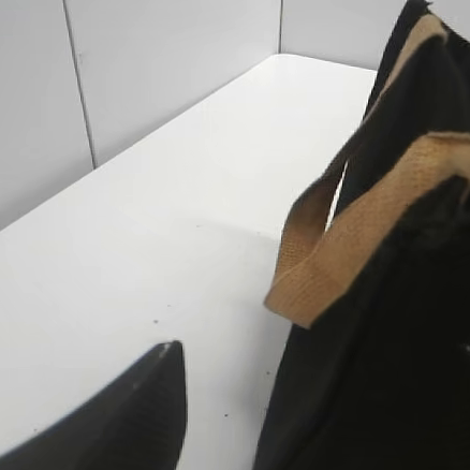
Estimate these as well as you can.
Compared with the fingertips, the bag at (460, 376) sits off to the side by 1.1 in right.
